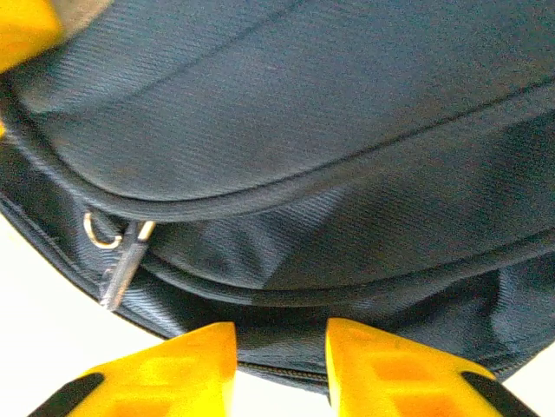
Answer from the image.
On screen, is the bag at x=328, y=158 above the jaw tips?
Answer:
Yes.
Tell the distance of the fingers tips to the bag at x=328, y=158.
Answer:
I estimate 53 mm.
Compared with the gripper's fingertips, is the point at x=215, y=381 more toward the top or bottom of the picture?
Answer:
The point at x=215, y=381 is nearer the bottom of the picture than the gripper's fingertips.
